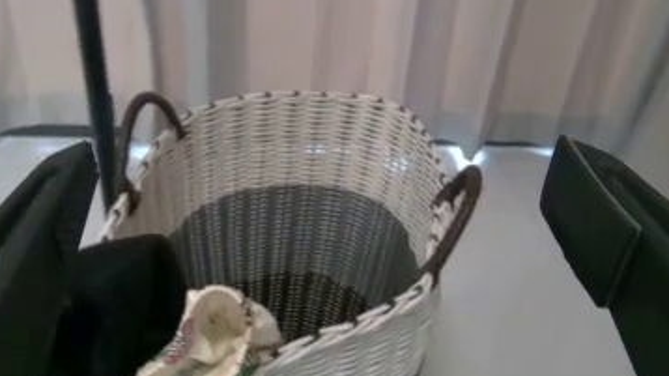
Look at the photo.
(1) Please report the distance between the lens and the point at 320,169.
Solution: 0.86 m.
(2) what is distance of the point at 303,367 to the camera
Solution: 0.47 m.
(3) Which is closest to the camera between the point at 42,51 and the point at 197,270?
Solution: The point at 197,270.
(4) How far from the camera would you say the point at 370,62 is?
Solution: 1.48 m.
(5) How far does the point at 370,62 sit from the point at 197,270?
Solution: 0.84 m.
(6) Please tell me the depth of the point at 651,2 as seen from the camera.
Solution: 1.46 m.
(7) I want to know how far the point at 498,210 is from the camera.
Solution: 1.41 m.
